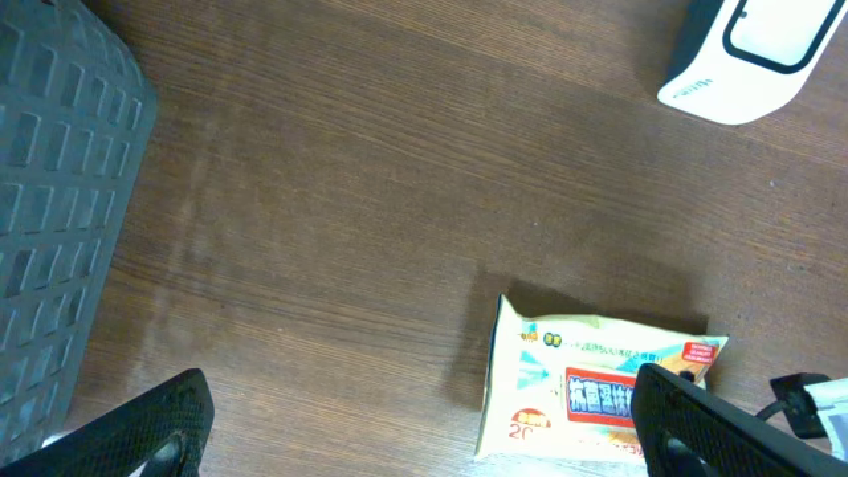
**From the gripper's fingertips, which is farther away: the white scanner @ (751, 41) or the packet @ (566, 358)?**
the white scanner

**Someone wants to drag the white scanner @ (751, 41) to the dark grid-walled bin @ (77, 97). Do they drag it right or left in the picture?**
left

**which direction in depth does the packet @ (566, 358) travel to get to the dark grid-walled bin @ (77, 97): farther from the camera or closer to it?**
closer

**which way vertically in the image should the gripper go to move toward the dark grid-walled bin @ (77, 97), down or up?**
up

